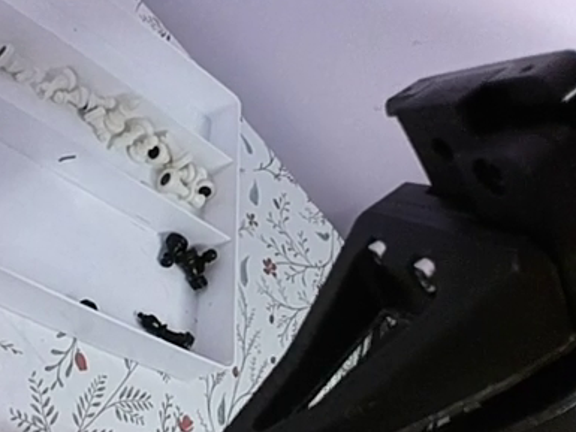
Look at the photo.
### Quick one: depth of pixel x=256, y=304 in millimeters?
approximately 406 millimetres

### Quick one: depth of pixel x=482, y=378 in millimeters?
approximately 85 millimetres

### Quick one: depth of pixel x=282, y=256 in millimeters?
approximately 469 millimetres

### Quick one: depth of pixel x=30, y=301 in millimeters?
approximately 226 millimetres

